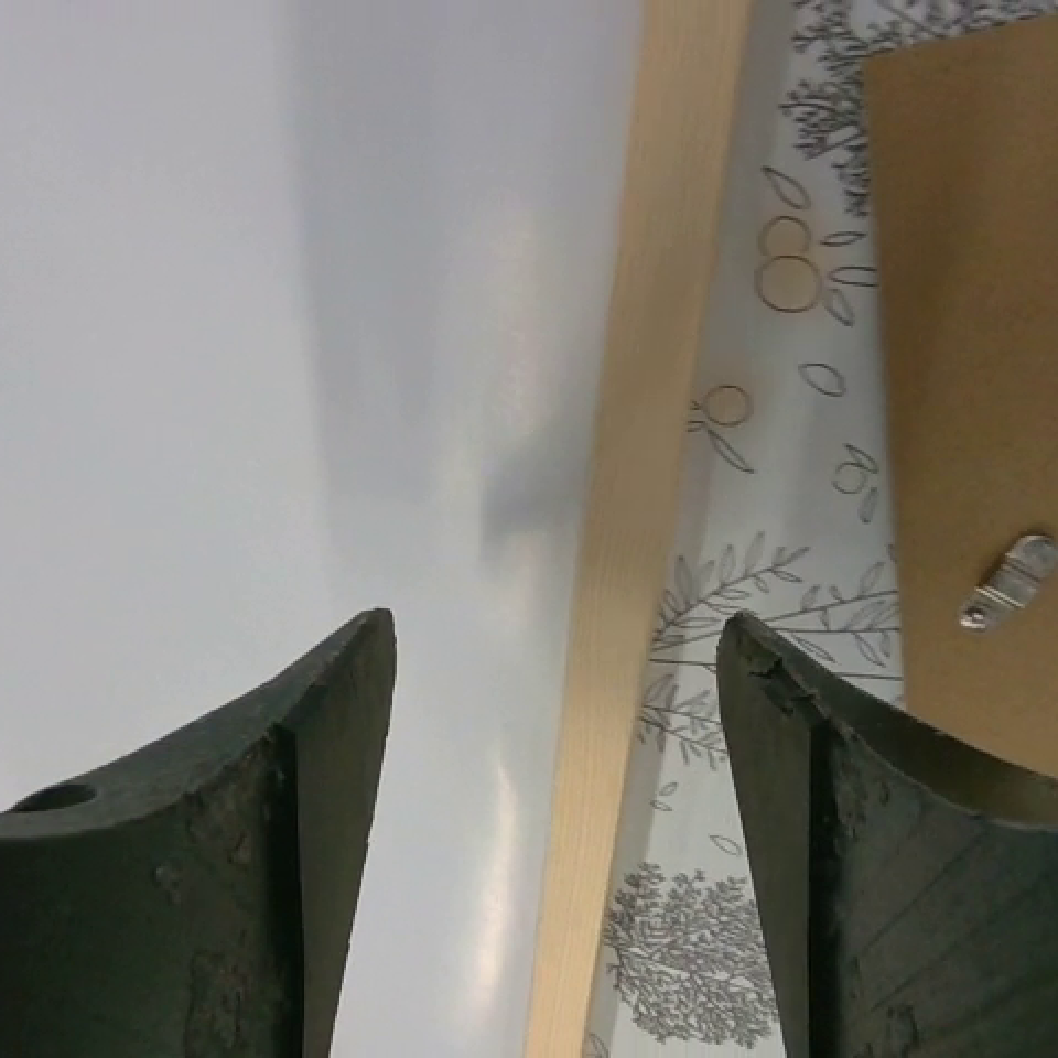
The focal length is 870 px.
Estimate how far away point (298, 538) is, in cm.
19.5
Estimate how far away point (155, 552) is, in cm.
20.7
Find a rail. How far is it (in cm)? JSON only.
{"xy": [635, 441], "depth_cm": 16.7}
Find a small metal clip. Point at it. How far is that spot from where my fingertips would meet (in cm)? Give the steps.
Where the fingertips would meet: pixel (552, 634), depth: about 14.9 cm
Small metal clip: pixel (1010, 580), depth: about 16.0 cm
Ahead = object depth - fingertip depth = 16.0 - 14.9 = 1.1 cm
Right of the fingertips: about 8.5 cm
Down from the fingertips: about -0.9 cm
Straight-line distance = sqrt(ahead^2 + right^2 + down^2) = sqrt(1.1^2 + 8.5^2 + (-0.9)^2) = 8.6 cm
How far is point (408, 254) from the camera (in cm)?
16.3
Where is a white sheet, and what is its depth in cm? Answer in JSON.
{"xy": [195, 331], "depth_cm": 18.0}
